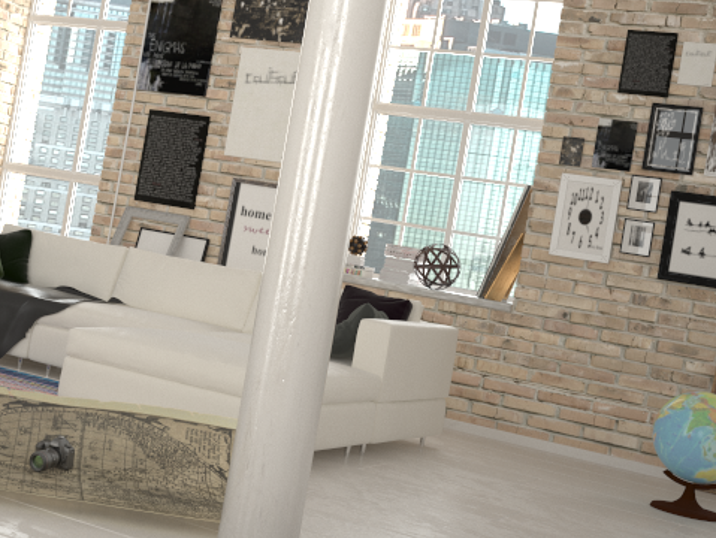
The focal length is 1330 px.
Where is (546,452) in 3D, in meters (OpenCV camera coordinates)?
(1.12, 1.10, 8.39)

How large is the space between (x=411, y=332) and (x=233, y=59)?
3.32m

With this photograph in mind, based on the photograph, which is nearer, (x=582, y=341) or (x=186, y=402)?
(x=186, y=402)

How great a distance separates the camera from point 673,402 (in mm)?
6865

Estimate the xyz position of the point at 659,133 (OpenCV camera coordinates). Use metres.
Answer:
(1.79, -0.82, 8.30)

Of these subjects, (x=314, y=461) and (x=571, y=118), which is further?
(x=571, y=118)

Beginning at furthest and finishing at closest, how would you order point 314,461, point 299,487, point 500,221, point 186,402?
point 500,221 > point 314,461 > point 186,402 > point 299,487

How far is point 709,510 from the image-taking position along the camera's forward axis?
717 centimetres

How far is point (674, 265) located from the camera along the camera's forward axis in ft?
27.0

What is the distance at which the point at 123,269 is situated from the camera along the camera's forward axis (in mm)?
8138

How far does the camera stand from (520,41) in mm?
9388

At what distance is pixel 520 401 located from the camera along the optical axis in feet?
28.0

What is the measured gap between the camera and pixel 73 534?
12.9 ft

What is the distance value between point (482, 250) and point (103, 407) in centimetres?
468

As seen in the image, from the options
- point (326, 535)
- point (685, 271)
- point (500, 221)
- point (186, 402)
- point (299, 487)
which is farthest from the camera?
point (500, 221)

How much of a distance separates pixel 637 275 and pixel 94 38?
4896 millimetres

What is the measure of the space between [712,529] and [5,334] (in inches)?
151

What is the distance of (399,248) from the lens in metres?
9.22

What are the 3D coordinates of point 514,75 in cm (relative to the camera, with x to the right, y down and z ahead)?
(107, -134, 939)

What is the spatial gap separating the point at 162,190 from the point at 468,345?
251cm

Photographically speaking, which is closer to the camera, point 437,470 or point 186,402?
point 186,402

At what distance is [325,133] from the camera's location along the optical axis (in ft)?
12.8

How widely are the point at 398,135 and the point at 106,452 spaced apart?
5.05 m
